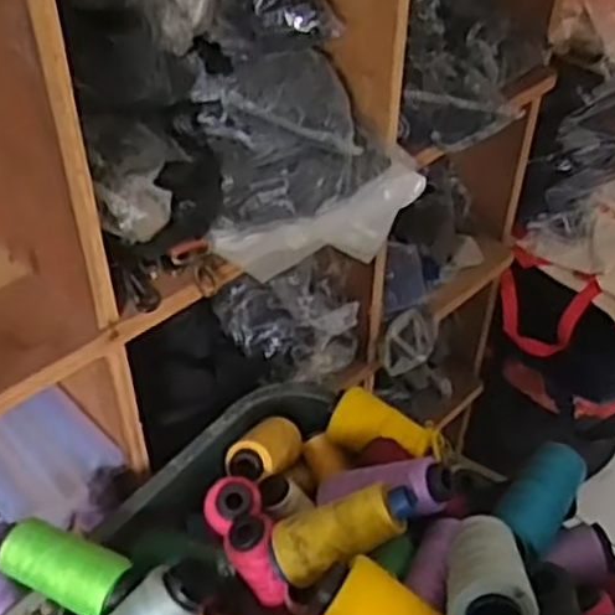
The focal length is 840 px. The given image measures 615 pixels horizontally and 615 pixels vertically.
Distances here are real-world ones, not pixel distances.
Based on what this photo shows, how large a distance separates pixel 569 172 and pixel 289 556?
758 mm

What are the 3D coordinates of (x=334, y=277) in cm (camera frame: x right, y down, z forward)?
(3.5, -3.5, 98.8)

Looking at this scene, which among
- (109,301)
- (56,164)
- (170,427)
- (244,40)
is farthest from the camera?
(170,427)

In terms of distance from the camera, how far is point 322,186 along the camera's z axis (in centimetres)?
80.0

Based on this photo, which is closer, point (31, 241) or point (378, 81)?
point (31, 241)

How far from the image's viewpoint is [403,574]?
2.148 ft

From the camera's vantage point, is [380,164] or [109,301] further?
[380,164]

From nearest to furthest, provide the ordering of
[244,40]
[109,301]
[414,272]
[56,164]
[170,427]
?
[56,164] < [109,301] < [244,40] < [170,427] < [414,272]

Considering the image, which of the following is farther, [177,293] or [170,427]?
[170,427]

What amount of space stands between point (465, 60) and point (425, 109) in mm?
95

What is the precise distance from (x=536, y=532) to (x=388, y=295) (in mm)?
441

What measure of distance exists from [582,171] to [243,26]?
1.992 ft

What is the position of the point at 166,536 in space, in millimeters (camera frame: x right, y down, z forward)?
(-124, 207, 775)

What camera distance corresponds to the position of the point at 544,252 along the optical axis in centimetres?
128.2

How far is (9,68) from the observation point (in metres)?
0.581

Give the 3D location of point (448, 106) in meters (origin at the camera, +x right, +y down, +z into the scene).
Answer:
(0.149, -0.209, 0.869)

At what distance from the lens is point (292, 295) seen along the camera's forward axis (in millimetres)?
917

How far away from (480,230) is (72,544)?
0.755 m

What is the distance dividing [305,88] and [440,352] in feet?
2.287

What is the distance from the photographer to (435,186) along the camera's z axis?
116.4 cm

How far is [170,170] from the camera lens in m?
0.727

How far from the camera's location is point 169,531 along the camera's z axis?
0.811 m

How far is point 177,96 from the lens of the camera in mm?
772
